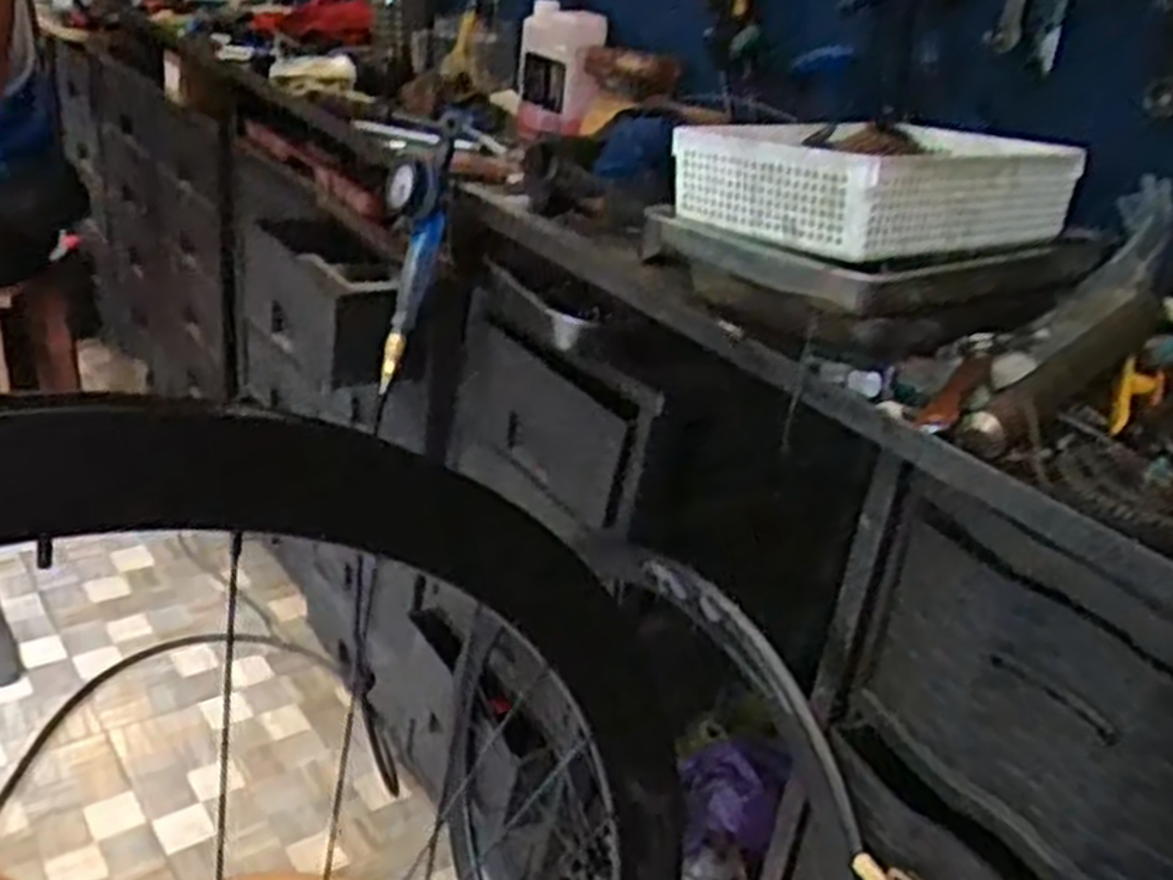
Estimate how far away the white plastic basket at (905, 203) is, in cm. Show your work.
Edges: (674, 193), (1074, 193)
Actual span ≈ 38.8 cm
Apparent span = 1074 − 674 = 400 px
Focal length ≈ 1090 px
Distance from the camera = focal length × actual span ÷ apparent span = 1090 × 38.8 ÷ 400 = 105.7 cm
